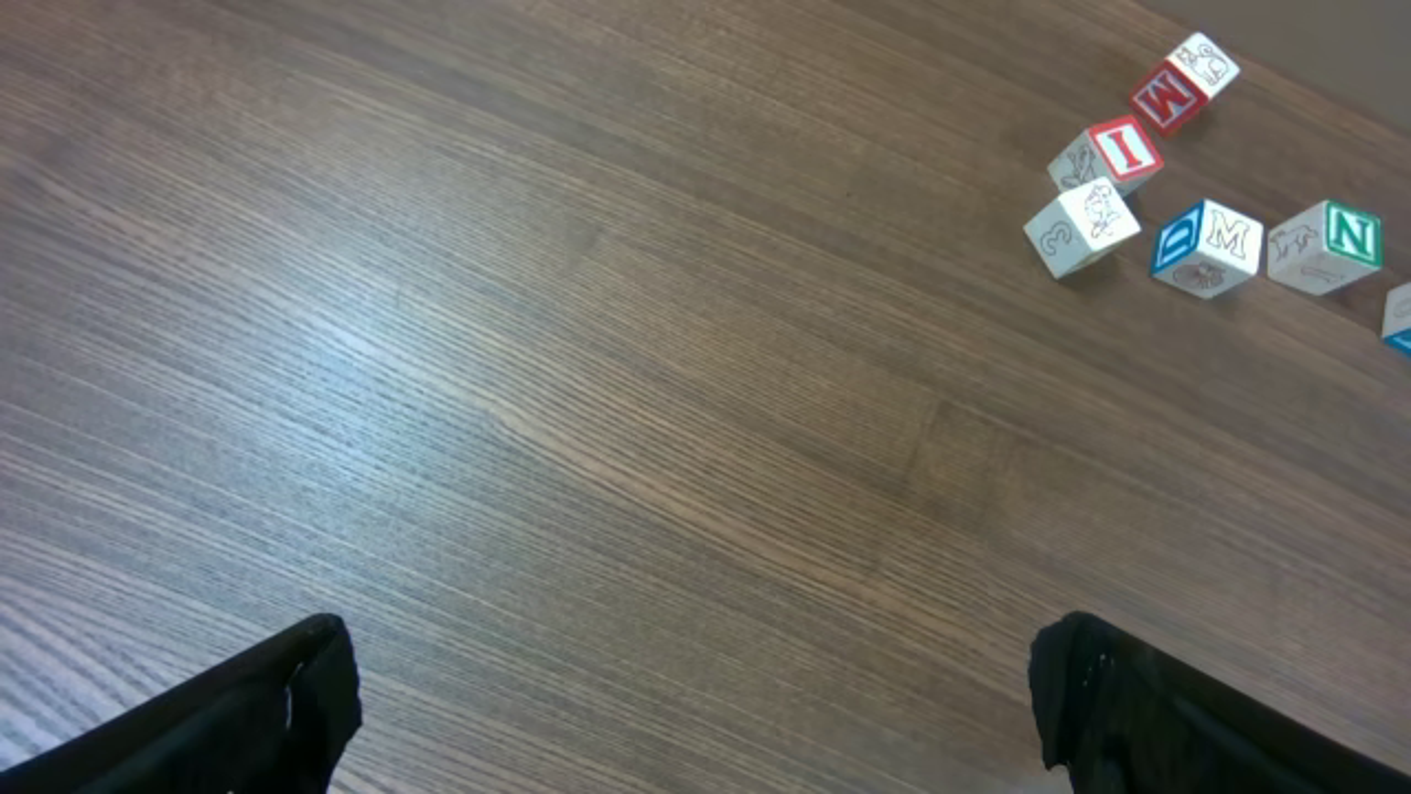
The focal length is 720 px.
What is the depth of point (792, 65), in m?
0.349
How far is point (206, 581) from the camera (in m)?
0.242
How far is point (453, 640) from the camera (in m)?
0.250
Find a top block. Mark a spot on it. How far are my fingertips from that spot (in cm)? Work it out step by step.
Where the fingertips would meet: at (700, 652), depth: about 9.5 cm
Top block: at (1198, 69), depth: about 35.0 cm
Ahead = object depth - fingertip depth = 35.0 - 9.5 = 25.5 cm
Right of the fingertips: about 24.3 cm
Down from the fingertips: about -19.7 cm
Total distance = sqrt(ahead^2 + right^2 + down^2) = sqrt(25.5^2 + 24.3^2 + (-19.7)^2) = 40.4 cm
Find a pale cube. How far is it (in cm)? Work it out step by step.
Location: (1085, 223)
Edges: (1060, 195), (1099, 256)
Span in the image = sqrt((1099 - 1060)^2 + (256 - 195)^2) = 72 px
Actual span: about 3.2 cm
Depth = focal length * actual span / span in the image = 720 * 3.2 / 72 = 32.0 cm
